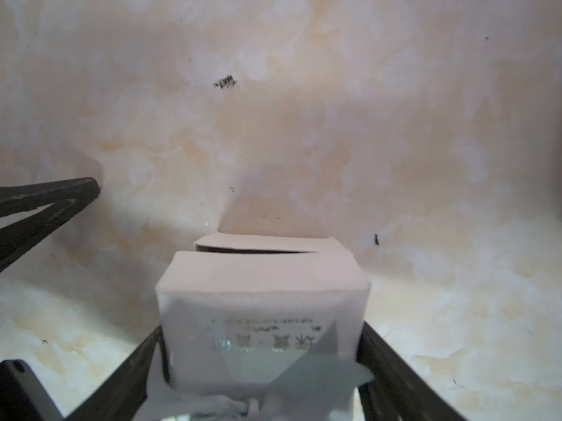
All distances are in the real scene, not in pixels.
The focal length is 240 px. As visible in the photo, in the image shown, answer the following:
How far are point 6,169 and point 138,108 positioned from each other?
0.340ft

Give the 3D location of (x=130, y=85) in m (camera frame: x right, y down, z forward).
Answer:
(-0.094, -0.073, 0.137)

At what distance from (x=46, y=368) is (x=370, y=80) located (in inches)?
10.85

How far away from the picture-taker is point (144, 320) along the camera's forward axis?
0.493ft

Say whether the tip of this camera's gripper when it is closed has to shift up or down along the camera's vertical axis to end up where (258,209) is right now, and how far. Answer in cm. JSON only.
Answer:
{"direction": "up", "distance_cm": 4.8}

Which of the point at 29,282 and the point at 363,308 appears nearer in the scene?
the point at 363,308

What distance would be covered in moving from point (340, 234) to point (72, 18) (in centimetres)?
20.9

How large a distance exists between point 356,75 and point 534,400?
7.74 inches

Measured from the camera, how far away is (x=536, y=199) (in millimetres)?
138

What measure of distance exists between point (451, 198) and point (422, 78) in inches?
2.51

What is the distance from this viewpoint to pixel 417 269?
0.143 m

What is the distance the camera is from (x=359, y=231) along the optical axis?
14.2cm

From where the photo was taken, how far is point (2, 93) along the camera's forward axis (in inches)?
5.48

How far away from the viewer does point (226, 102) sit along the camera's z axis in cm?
13.7

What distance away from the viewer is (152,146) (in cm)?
14.0

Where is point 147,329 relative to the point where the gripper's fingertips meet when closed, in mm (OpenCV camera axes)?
(-81, 26, 54)

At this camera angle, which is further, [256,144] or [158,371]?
[256,144]

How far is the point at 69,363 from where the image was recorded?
155mm

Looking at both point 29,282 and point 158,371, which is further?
point 29,282

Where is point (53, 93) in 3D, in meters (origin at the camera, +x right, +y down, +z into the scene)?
(-0.148, -0.071, 0.138)

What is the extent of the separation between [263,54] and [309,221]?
9.4 centimetres

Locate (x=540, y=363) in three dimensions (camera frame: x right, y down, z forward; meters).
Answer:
(0.142, 0.079, 0.146)

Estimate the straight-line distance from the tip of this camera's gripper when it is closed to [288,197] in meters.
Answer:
0.072

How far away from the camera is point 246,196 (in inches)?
5.57

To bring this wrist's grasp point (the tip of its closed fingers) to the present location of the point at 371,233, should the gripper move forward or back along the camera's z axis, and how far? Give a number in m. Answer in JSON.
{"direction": "forward", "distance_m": 0.045}
